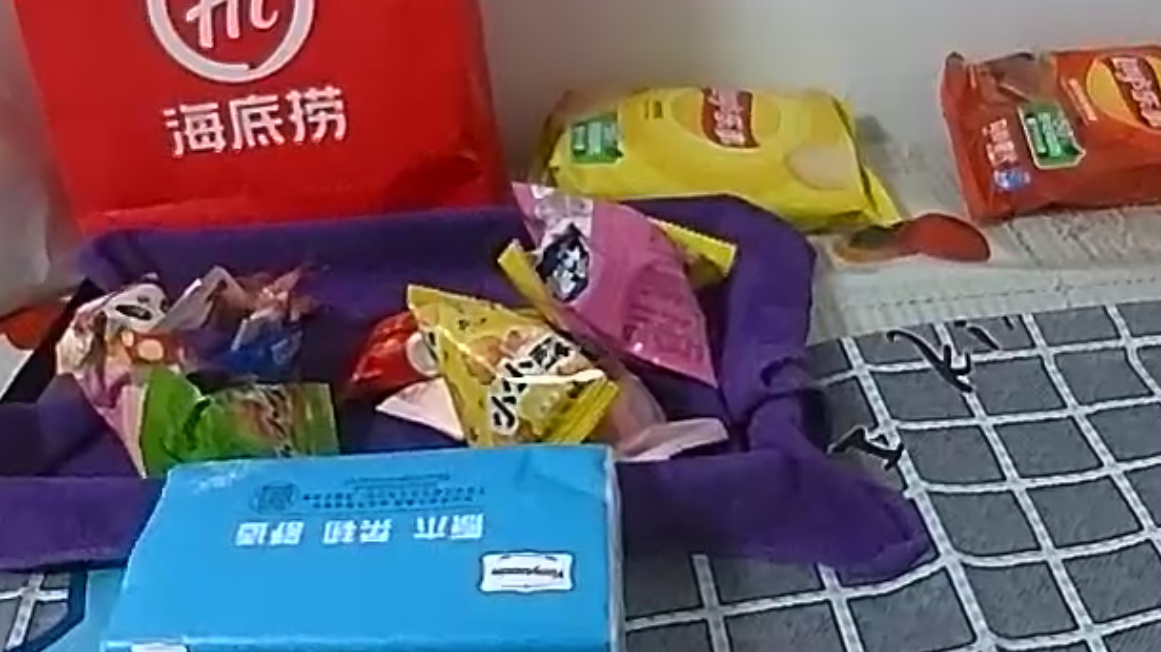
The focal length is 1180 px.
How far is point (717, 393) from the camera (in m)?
0.472
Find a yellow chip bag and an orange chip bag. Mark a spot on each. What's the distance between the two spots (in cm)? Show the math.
Yellow chip bag: at (725, 149), depth ≈ 60.4 cm
Orange chip bag: at (1106, 130), depth ≈ 60.5 cm
Offset across the image ≈ 21.9 cm
Depth offset = 60.5 − 60.4 = 0.1 cm
Distance = √(offset across the image² + depth offset²) = √(21.9² + 0.1²) = 21.9 cm
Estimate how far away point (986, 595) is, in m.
0.380
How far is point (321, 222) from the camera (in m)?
0.584
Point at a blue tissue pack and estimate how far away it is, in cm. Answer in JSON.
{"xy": [382, 616], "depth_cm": 32.8}
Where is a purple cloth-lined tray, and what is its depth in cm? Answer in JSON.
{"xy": [29, 502], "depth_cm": 41.4}
